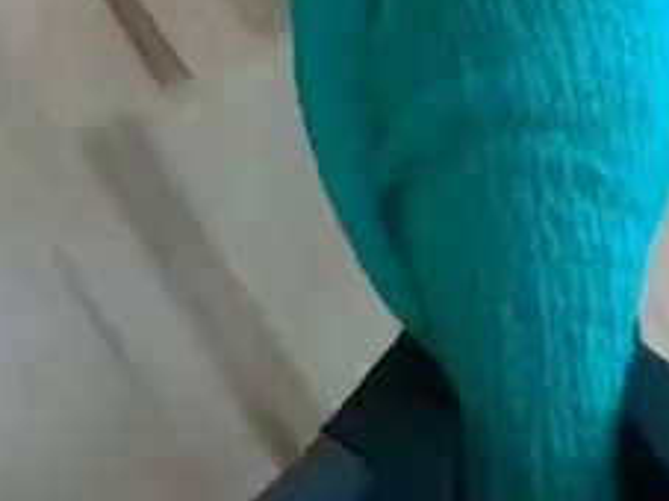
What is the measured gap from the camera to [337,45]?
0.103m

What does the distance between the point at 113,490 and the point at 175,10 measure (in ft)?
0.233

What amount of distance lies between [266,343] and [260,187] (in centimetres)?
2.3

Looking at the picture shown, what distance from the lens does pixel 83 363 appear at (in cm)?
13.4

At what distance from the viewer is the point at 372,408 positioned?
0.081 m

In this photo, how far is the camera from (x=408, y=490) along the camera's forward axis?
6.7cm

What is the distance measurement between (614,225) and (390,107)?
2.5cm

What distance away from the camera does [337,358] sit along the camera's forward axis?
14.0 cm

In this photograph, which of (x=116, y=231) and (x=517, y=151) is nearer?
(x=517, y=151)

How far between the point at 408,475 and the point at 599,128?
3.8cm

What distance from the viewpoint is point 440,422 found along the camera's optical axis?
7.8 centimetres

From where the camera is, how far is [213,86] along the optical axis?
147 millimetres

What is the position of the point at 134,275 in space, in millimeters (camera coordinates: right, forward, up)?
(-28, 138, -3)

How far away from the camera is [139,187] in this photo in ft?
0.462

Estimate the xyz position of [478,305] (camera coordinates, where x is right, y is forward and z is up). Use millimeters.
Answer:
(13, 84, -5)

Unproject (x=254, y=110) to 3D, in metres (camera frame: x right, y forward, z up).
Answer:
(-0.012, 0.147, 0.022)

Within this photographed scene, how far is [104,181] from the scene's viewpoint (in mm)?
140

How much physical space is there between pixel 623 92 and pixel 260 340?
6.9 cm

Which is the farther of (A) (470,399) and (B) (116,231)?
(B) (116,231)

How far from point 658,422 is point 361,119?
44 millimetres
